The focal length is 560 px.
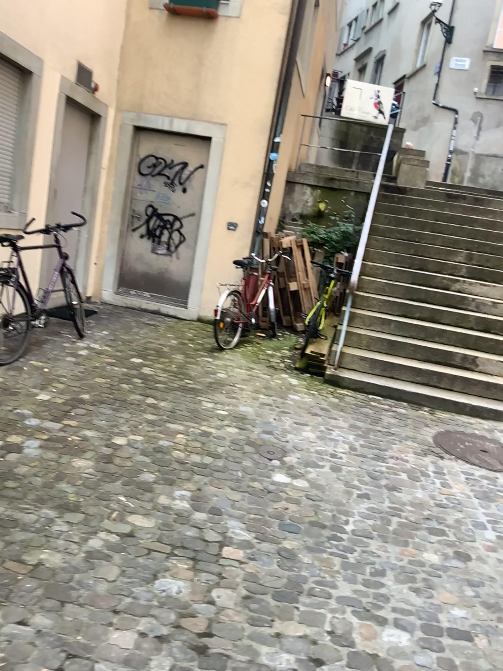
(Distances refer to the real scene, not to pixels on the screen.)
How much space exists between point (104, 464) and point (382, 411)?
2493mm

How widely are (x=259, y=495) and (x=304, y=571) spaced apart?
0.63 m

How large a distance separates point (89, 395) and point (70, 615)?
2.09 metres

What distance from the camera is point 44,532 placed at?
242cm

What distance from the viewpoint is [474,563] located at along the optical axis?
8.71ft

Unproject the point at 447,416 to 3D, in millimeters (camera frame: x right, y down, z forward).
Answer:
(1687, 757, 4762)

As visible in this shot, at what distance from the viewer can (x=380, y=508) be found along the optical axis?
3.04m

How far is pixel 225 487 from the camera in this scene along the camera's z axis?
3.01 meters

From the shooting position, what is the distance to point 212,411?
4031 millimetres

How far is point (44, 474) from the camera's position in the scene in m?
2.86

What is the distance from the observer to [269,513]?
9.26 ft

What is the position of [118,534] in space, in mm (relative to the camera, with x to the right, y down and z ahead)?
(-589, 916, 2471)

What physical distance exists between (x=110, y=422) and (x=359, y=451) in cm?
167

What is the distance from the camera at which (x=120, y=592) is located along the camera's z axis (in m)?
2.13

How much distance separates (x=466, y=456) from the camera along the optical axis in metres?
3.95

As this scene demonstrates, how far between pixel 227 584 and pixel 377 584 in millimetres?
655

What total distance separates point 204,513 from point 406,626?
1.03 m

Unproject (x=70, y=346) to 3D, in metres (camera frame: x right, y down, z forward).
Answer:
(-1.59, 0.16, 4.91)
